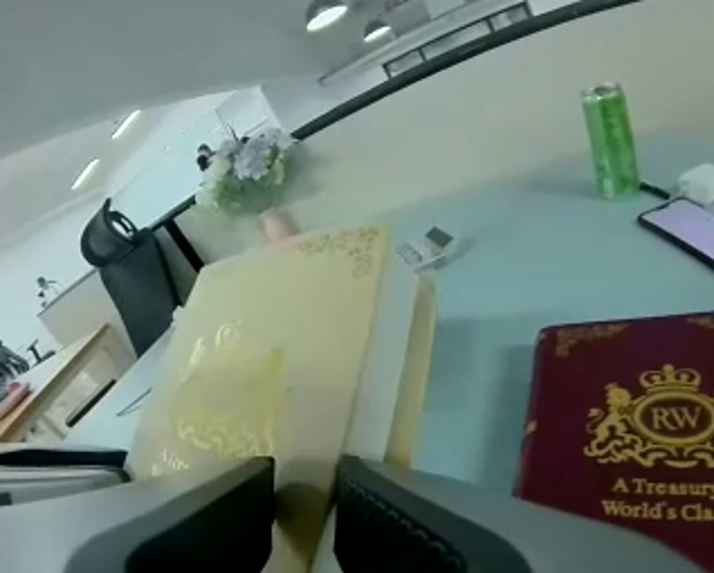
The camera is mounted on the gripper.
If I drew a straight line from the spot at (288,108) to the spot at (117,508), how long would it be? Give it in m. About 6.155 m, straight-line.
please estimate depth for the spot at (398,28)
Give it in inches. Approximately 210.7 in.
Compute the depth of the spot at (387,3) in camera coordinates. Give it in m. Roughly 4.948 m.
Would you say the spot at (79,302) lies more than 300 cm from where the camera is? Nope.
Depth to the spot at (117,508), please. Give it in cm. About 5.7 cm from the camera.
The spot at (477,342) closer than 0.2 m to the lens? Nope.
